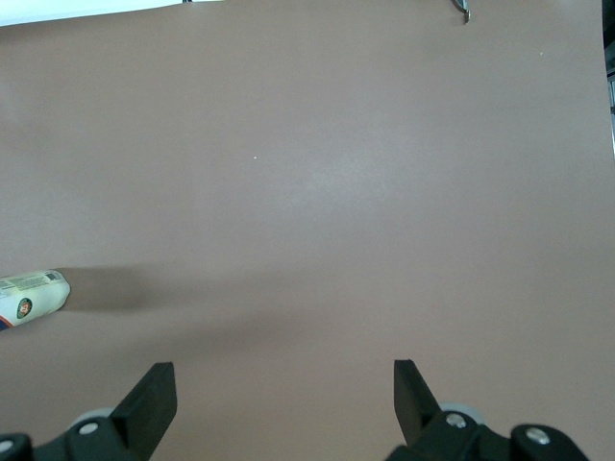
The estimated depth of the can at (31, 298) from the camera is 20.8 inches.
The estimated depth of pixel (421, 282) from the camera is 26.2 inches.
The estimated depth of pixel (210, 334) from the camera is 25.5 inches.
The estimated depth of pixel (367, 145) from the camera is 25.6 inches.
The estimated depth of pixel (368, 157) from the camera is 25.6 inches.
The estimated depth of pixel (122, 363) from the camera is 25.2 inches.
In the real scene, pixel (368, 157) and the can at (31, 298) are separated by 22.2 inches, point to point.
